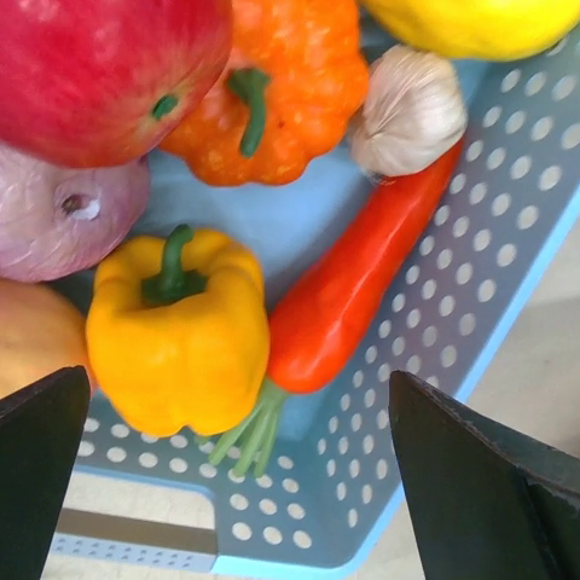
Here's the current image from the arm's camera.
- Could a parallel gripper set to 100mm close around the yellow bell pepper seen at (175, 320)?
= yes
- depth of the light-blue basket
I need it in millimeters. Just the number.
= 185
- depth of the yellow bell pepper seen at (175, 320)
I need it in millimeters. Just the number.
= 183
